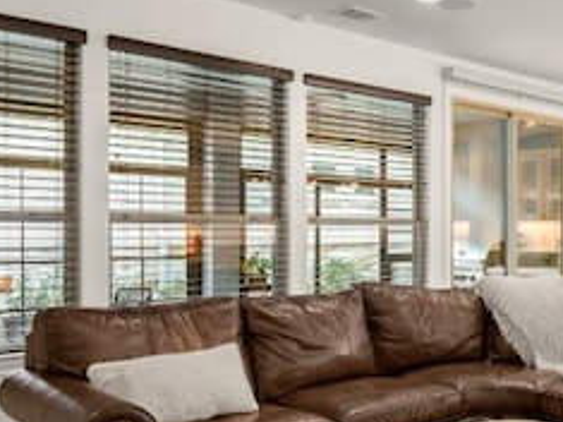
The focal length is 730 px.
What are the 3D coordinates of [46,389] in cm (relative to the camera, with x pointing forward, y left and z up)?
(299, 82, -65)

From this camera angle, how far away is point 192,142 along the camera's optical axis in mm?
4872

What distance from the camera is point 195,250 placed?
4.87 meters

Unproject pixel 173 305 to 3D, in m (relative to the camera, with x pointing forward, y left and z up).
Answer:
(3.62, 0.46, -0.44)

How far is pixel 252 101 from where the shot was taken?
16.8ft

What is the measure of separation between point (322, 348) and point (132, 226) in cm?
151

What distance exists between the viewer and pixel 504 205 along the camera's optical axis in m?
6.49

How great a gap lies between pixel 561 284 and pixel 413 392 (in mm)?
1219

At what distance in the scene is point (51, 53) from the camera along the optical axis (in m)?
4.46

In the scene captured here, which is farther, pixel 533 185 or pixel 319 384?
pixel 533 185

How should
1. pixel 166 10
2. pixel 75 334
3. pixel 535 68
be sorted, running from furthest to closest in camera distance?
pixel 535 68 > pixel 166 10 > pixel 75 334

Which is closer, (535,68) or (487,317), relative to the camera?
(487,317)

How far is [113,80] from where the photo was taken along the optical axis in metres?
4.60

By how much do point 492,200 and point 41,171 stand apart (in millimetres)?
3734

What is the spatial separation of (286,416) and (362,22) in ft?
10.2

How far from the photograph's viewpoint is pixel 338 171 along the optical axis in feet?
17.9

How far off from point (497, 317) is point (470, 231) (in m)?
2.28

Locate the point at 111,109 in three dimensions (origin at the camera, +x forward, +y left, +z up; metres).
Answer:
(4.58, 0.91, 0.58)

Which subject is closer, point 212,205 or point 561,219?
point 212,205

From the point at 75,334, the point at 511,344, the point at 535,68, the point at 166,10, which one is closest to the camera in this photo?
the point at 75,334

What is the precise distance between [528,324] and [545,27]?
2.31 m

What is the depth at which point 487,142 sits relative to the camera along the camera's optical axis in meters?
6.48

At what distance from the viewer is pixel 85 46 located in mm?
4495
